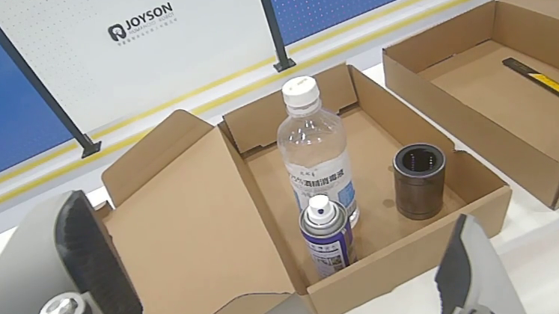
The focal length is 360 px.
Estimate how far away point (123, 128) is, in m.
2.460
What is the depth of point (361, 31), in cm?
243.0
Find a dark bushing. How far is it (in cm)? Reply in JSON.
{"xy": [420, 177], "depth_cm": 34.9}
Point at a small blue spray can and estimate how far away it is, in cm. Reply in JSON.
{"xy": [327, 235], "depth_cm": 30.4}
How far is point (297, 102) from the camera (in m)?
0.302
